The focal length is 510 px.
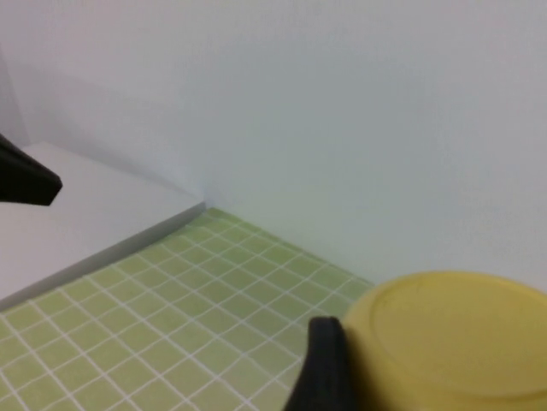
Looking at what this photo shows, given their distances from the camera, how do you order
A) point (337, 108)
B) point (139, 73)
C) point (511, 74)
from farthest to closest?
point (139, 73) → point (337, 108) → point (511, 74)

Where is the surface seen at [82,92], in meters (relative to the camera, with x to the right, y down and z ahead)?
(-0.330, -0.215, 0.928)

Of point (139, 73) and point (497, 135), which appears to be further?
point (139, 73)

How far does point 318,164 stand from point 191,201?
27.9 centimetres

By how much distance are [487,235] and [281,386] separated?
0.867ft

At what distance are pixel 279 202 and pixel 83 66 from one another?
43.6 cm

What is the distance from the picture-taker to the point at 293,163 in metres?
0.676

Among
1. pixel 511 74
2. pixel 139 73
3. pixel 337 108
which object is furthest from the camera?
pixel 139 73

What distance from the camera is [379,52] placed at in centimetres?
52.5

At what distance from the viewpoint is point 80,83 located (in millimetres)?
916

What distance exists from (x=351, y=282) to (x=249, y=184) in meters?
0.206

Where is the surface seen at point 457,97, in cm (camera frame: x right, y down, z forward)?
(18.2, -11.0, 49.6)

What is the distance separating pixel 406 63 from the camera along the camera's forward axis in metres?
0.513

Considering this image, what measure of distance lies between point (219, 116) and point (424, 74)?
0.311 meters

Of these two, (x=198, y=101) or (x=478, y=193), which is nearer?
(x=478, y=193)

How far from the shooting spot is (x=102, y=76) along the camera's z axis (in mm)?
865

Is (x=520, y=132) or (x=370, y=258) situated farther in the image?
(x=370, y=258)

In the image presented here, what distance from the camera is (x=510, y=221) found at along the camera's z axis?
517 millimetres

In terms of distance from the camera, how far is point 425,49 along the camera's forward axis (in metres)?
0.495

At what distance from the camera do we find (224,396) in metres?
0.531

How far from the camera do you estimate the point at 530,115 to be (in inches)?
18.16

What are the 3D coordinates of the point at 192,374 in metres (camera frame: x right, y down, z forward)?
(-0.080, 0.174, 0.555)

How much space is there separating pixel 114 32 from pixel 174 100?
141 mm
